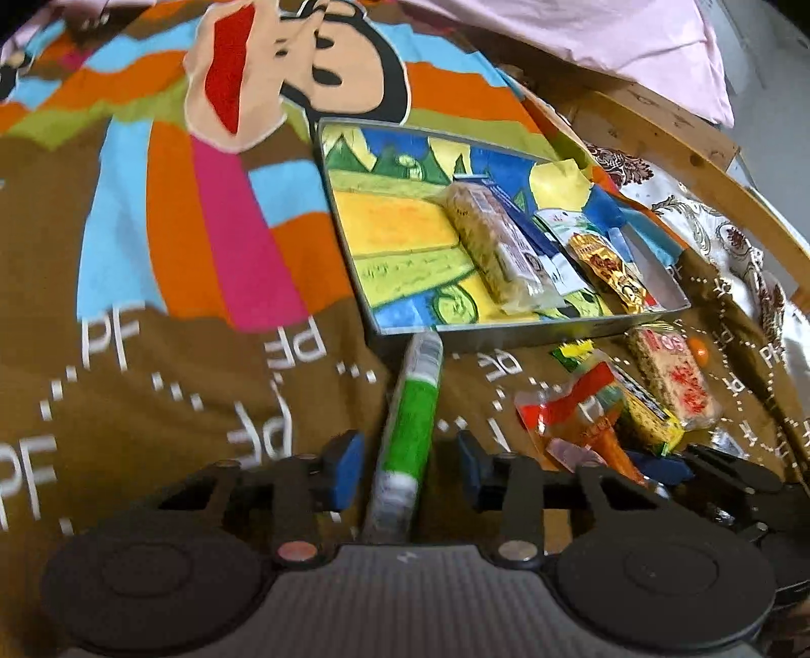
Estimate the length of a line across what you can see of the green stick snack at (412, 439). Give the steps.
True size ~ 2.0 cm
Endpoints: (383, 433), (431, 443)
Apparent size = sqrt((431 - 383)**2 + (443 - 433)**2) = 49 px
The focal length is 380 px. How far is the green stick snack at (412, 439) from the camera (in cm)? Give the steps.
Distance from the camera = focal length * true size / apparent size = 380 * 2.0 / 49 = 15.5 cm
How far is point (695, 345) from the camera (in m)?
0.296
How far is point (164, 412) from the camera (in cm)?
11.5
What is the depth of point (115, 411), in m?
0.104
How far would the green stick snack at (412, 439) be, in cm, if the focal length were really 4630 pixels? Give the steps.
Distance from the camera = focal length * true size / apparent size = 4630 * 2.0 / 49 = 189.0 cm
